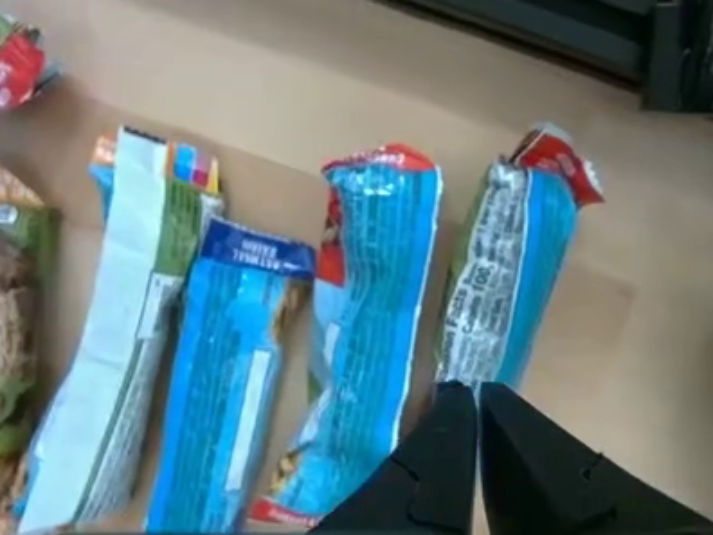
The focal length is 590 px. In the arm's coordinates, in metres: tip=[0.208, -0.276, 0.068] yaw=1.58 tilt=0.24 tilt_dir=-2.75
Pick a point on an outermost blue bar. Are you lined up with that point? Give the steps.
Outermost blue bar: at (510, 260)
Spot straight below the gripper: (487, 356)
Error right in the picture ≈ 0.006 m
Error up in the picture ≈ 0.026 m
Picture right, in the arm's axes = (cos(yaw), sin(yaw)) = (cos(1.58), sin(1.58)) = (-0.009, 1.000)
Picture up, in the arm's axes = (-sin(yaw), cos(yaw)) = (-1.000, -0.009)
Move = error right · picture right + error up · picture up = 0.006 · (-0.009, 1.000) + 0.026 · (-1.000, -0.009) = (-0.026, 0.006) m
Goal = tip + move = (0.208, -0.276) + (-0.026, 0.006) = (0.182, -0.270) m
Length of the move = √((-0.026)² + 0.006²) = 0.027 m
Lined up (within 0.02 m)? 0.027 ≥ 0.02, so no
